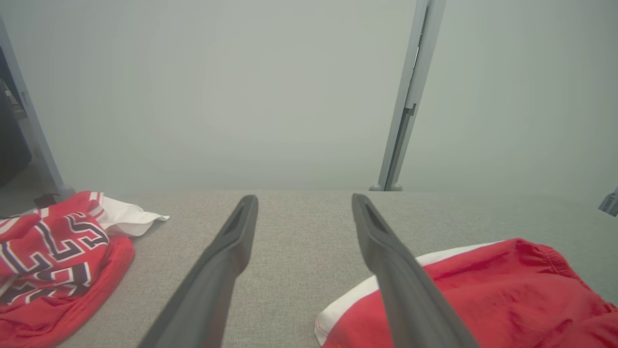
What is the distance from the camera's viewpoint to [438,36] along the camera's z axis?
610 mm

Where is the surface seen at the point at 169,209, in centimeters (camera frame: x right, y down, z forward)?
(-22.8, 4.2, 38.2)

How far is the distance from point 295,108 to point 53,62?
59.0cm

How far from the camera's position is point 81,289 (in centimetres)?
21.6

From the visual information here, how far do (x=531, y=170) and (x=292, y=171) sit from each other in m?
0.856

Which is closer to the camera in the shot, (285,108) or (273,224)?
(273,224)

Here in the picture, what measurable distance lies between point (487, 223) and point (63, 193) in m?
1.072

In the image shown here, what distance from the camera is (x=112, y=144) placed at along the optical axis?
0.633 m

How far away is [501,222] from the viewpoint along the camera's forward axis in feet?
1.308

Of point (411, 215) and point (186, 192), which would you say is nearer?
point (411, 215)

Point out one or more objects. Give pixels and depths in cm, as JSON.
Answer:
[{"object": "shorts", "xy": [507, 290], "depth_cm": 19.9}]

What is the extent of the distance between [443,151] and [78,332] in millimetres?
891

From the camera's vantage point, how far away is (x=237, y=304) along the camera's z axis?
0.235m

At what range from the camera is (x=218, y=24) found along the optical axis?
0.541 m

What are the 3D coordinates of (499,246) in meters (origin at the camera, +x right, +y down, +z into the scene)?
(0.215, 0.071, 0.262)

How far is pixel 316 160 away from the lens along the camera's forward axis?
2.397 feet

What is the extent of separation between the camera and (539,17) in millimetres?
595

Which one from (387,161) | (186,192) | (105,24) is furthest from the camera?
(387,161)
